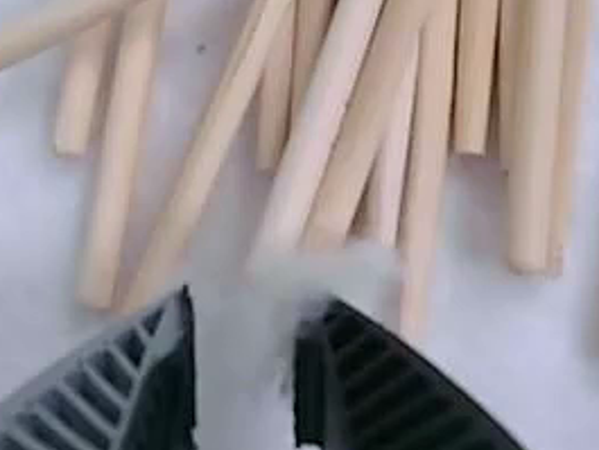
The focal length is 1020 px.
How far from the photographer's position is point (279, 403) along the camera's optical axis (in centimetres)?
14.5

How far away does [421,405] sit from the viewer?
109 millimetres

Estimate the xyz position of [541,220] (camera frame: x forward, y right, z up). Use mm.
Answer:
(137, 32, 1)

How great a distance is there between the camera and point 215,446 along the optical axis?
0.475 feet

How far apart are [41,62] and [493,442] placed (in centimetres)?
8.8

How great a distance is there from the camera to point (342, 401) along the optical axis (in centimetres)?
11.3

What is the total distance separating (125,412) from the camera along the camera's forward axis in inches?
4.22

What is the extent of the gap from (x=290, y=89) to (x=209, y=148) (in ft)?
0.047

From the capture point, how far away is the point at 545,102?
13.7 centimetres

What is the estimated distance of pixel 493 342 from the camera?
0.462 feet

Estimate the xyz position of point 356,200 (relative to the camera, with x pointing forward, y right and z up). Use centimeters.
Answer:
(13.6, 0.7, 0.3)

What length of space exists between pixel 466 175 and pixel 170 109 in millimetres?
44

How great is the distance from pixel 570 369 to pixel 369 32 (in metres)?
0.052

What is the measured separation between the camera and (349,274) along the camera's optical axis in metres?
0.139

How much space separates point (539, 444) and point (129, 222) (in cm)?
6.4

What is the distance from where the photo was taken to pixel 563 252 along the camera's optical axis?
14.1 cm

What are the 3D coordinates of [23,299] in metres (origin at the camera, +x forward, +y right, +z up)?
(0.148, -0.040, -0.011)
